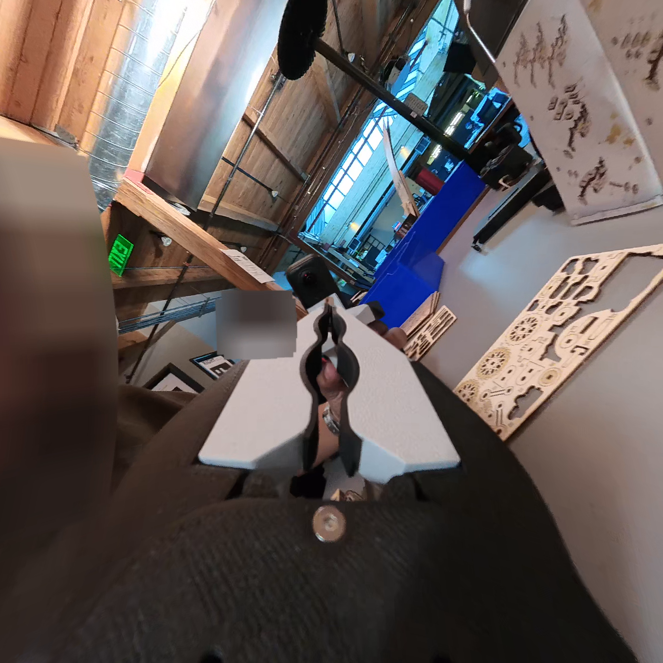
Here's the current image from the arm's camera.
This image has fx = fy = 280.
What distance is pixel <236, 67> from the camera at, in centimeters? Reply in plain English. The z-distance from the camera to pixel <236, 67> is 209.3 centimeters.
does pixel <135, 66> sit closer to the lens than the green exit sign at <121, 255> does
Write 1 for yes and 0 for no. 1
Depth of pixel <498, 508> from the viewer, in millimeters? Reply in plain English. Relative to the camera, pixel <498, 508> sits at a depth of 56 millimeters.
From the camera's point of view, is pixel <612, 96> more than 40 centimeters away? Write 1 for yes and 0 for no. 0
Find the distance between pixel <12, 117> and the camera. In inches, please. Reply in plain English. The camera sees pixel <12, 117> at a depth of 75.1 inches.
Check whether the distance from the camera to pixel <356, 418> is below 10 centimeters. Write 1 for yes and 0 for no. 1
